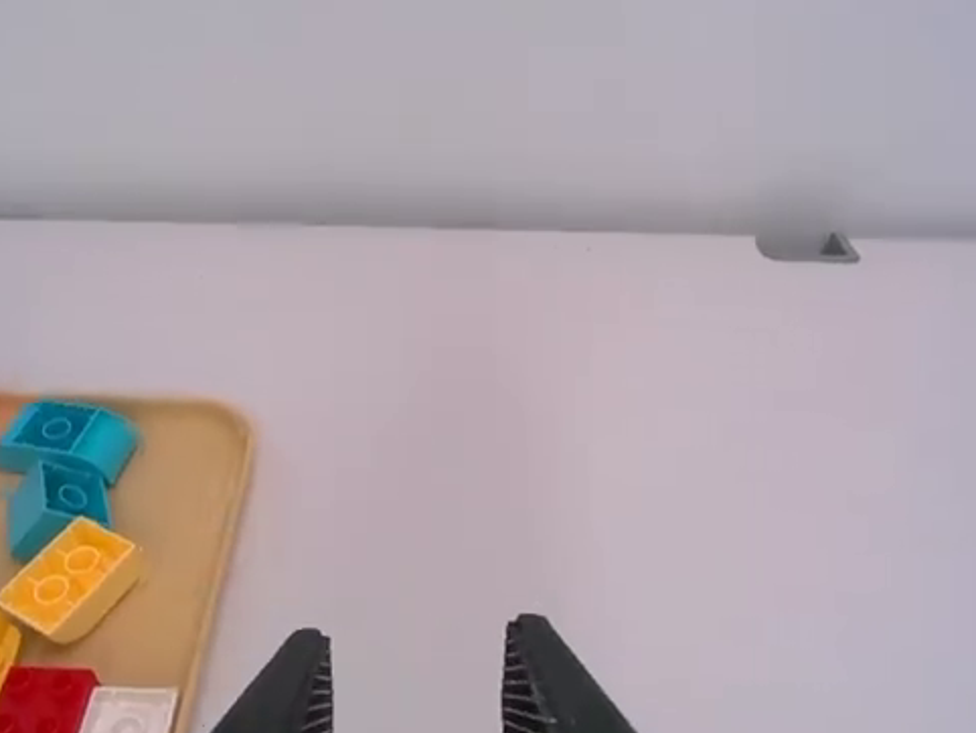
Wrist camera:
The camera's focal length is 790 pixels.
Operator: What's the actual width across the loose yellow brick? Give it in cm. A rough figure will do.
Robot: 5 cm.
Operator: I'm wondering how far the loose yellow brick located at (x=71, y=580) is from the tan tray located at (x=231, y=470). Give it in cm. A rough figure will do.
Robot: 9 cm.
